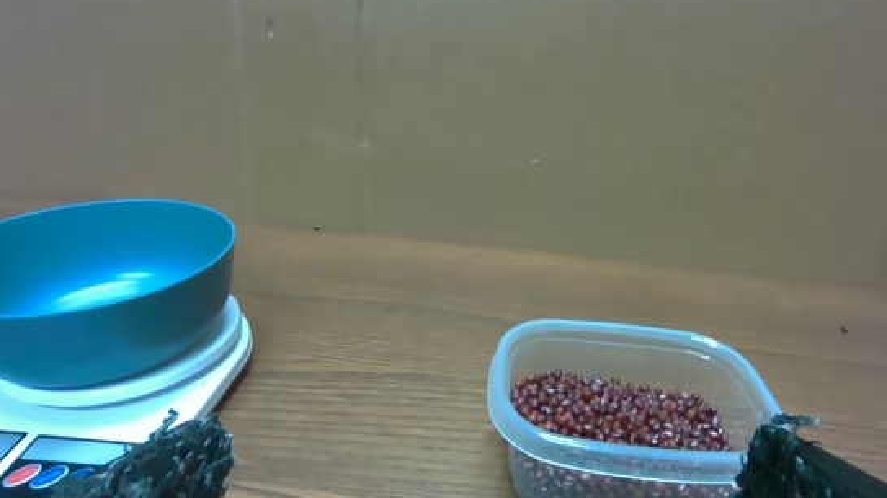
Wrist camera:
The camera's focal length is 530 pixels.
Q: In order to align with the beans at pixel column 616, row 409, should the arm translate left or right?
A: It's right for the beans at pixel column 616, row 409.
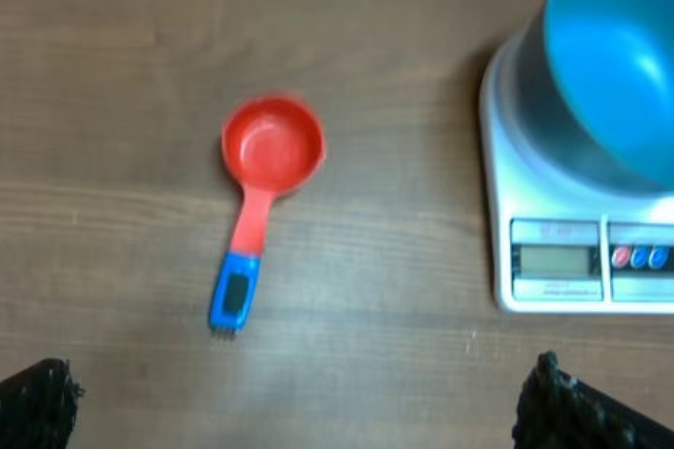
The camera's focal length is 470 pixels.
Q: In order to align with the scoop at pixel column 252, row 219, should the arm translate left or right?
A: It's left for the scoop at pixel column 252, row 219.
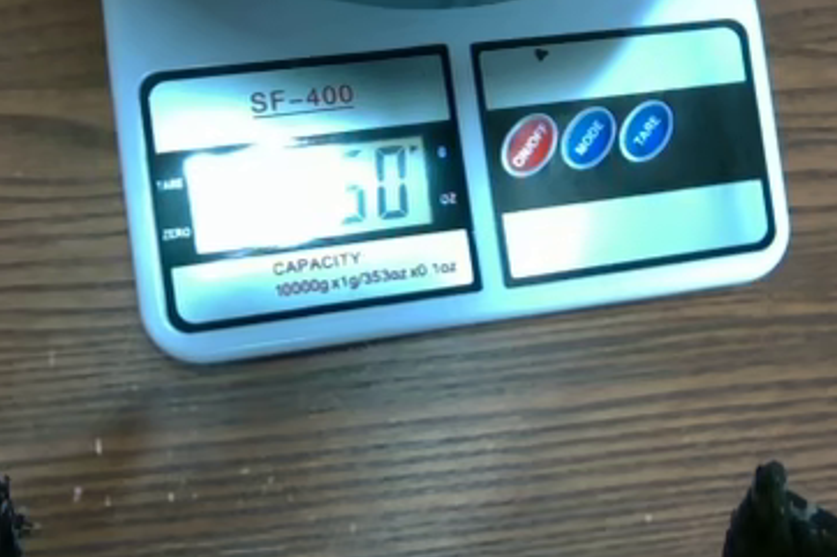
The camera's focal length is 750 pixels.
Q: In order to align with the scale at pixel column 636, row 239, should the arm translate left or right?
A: It's right for the scale at pixel column 636, row 239.
